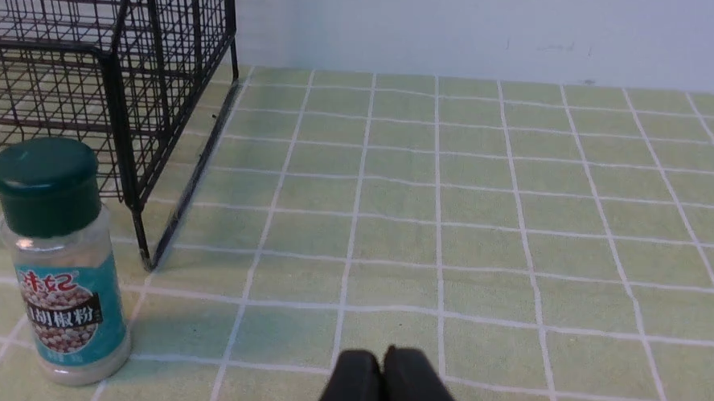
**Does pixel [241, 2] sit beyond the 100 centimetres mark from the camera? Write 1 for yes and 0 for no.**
0

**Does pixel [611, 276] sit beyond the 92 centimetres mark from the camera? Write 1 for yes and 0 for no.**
0

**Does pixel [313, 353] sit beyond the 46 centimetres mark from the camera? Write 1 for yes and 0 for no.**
0

